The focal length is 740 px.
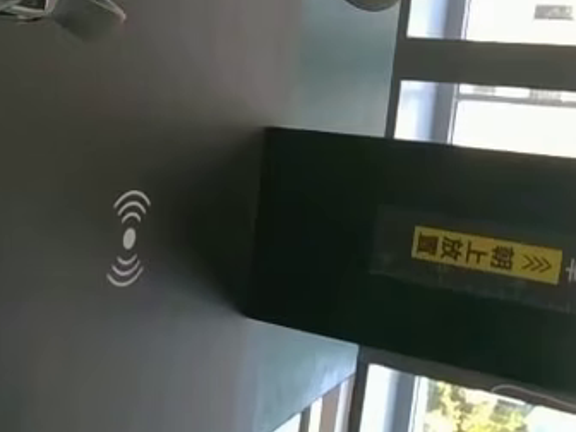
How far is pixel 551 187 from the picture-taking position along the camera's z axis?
0.432 meters

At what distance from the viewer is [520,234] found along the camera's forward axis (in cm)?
43.9

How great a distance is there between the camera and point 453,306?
17.93 inches

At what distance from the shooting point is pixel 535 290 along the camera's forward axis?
1.433 ft
